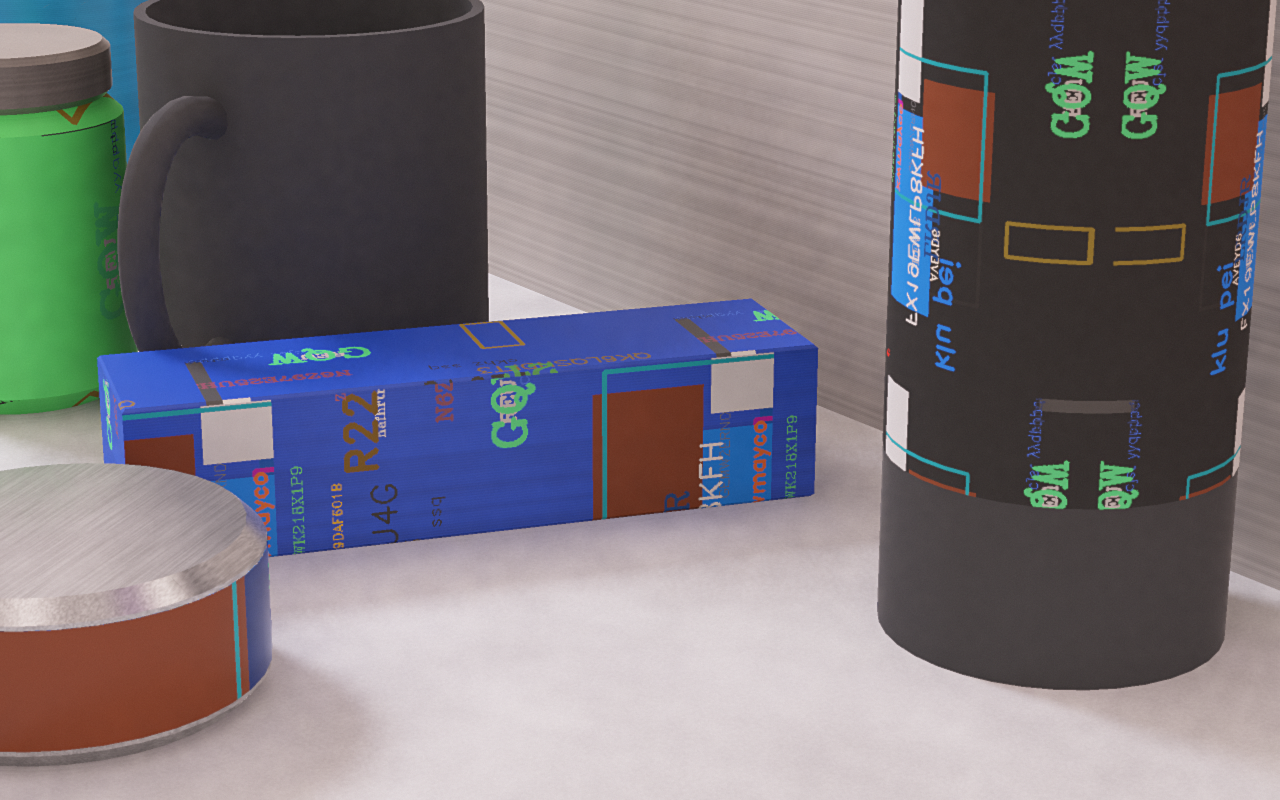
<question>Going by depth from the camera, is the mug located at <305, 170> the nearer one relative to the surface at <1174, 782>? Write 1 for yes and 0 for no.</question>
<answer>0</answer>
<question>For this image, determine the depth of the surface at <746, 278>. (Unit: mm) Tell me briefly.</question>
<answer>729 mm, roughly.</answer>
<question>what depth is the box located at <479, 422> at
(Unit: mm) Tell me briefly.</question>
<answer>Somewhere near 608 mm.</answer>
